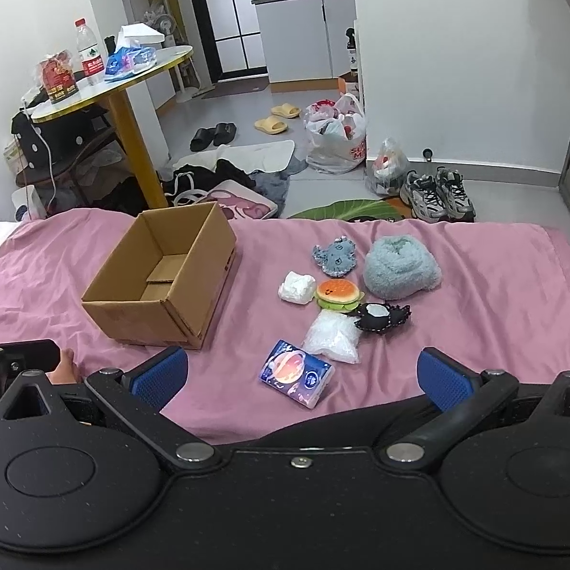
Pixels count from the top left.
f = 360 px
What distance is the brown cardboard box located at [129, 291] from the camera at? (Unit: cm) Somewhere near 51.3 cm.
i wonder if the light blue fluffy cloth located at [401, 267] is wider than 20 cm no
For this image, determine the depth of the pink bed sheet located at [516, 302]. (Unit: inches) The depth is 16.2 in.
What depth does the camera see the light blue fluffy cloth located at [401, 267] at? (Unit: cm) 42.3 cm or so.
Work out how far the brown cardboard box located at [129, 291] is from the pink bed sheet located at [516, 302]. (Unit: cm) Roughly 56.1 cm.
